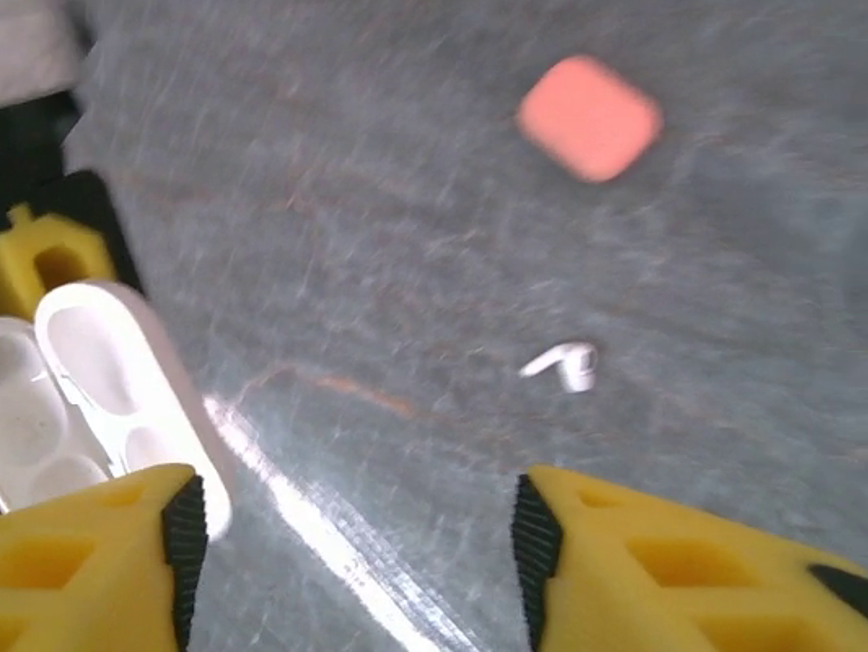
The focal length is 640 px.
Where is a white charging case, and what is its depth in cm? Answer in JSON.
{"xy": [78, 398], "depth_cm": 12.8}
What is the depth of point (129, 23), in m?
0.435
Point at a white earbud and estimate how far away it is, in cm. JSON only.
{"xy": [574, 357], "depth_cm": 28.9}
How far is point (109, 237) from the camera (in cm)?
14.0
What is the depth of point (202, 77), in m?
0.406
